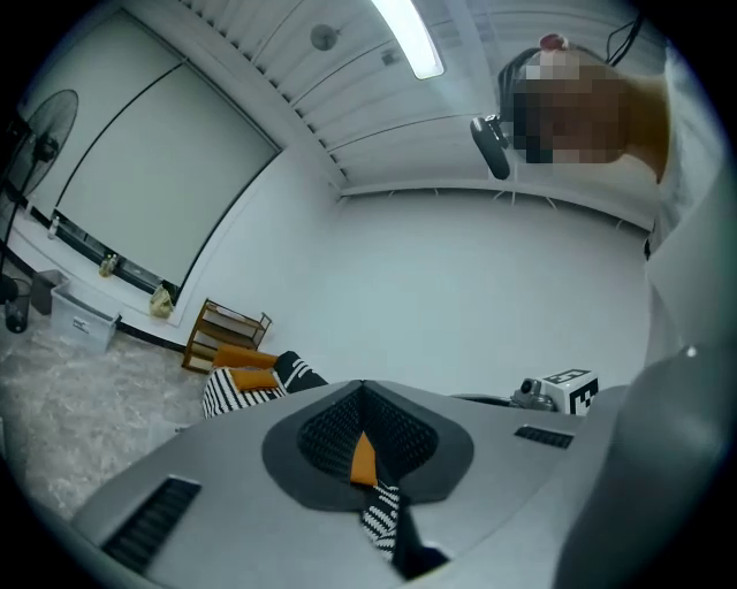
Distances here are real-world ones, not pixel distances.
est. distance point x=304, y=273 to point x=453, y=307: 1.7m
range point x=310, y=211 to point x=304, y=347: 1.7m
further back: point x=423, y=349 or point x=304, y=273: point x=304, y=273
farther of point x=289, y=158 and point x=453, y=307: point x=289, y=158
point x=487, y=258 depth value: 1.2m
